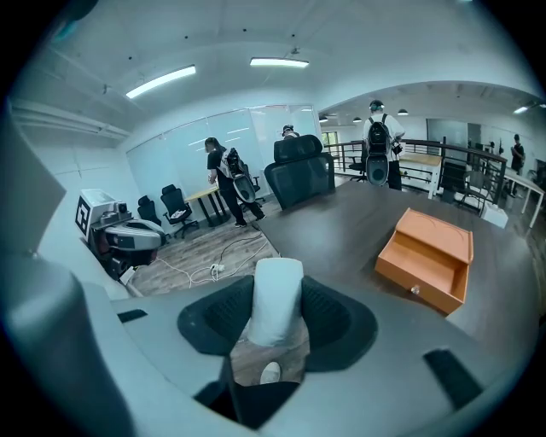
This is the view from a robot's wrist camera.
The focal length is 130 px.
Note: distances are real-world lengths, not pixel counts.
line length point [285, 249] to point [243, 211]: 2.72 meters
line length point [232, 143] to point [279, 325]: 3.57 meters
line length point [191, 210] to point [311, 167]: 3.03 meters
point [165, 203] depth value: 2.48 meters
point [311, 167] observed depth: 0.87 meters
